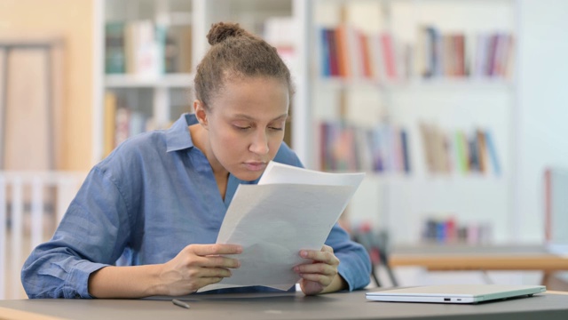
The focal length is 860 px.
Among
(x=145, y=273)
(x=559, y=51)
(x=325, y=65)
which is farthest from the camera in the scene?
(x=559, y=51)

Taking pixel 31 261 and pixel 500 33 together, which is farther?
pixel 500 33

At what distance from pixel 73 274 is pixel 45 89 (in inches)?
184

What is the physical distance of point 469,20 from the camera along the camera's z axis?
506 cm

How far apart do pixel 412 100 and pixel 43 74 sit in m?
2.58

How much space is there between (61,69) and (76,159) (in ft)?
2.06

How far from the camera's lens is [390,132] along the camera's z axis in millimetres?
4203

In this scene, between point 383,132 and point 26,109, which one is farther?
point 26,109

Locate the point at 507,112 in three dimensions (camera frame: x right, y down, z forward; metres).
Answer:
(1.30, -0.28, 5.01)

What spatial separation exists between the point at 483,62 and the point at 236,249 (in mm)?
3052

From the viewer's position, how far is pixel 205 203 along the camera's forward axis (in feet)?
5.67

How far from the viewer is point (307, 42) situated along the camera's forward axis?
4059 millimetres

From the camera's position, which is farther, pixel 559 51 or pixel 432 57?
pixel 559 51

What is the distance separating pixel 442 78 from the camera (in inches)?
164

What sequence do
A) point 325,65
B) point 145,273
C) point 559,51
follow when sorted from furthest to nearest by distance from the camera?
1. point 559,51
2. point 325,65
3. point 145,273

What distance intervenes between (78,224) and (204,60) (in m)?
0.39

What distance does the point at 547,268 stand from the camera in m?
2.93

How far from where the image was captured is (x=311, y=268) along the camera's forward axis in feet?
4.88

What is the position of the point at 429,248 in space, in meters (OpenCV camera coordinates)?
(0.55, 0.34, 3.28)

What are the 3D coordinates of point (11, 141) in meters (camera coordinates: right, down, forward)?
(-1.85, -0.12, 5.87)

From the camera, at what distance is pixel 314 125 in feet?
13.7

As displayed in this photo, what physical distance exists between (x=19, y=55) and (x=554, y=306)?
522 cm

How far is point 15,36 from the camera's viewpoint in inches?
235
